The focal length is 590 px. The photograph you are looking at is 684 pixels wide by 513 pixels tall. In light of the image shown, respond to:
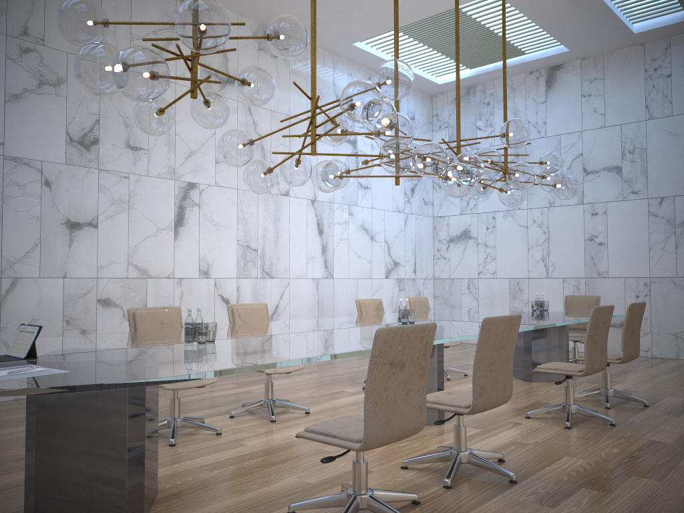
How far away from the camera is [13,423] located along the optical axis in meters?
5.04

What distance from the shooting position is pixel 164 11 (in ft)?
24.7

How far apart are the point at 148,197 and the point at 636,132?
7562mm

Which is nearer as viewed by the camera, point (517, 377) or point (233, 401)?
point (233, 401)

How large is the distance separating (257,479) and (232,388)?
317cm

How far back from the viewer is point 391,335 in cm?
274

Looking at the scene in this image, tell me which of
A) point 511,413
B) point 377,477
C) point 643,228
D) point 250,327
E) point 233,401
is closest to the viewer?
point 377,477

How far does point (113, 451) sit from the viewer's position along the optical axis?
2.87 meters

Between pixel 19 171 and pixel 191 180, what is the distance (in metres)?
2.10

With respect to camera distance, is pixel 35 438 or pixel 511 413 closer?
pixel 35 438

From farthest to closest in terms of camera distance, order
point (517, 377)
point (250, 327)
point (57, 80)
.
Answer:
point (517, 377) → point (57, 80) → point (250, 327)

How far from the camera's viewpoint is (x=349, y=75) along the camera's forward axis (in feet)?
33.5

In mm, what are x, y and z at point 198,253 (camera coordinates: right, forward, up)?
(-1883, 7783, 39)

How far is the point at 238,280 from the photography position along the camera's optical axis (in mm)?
8267

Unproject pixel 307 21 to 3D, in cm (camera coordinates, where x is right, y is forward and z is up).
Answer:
(-50, 866, 343)

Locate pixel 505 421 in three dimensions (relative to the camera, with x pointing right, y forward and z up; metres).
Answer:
(1.40, 5.09, -1.41)

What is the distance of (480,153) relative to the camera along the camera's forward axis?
6.18m

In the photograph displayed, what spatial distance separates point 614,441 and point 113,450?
353 cm

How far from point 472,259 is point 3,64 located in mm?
8278

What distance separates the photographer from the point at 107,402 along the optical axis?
2.88m

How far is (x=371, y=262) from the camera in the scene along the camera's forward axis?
34.4 feet

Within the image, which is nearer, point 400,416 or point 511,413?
point 400,416

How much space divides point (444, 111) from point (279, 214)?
15.9ft
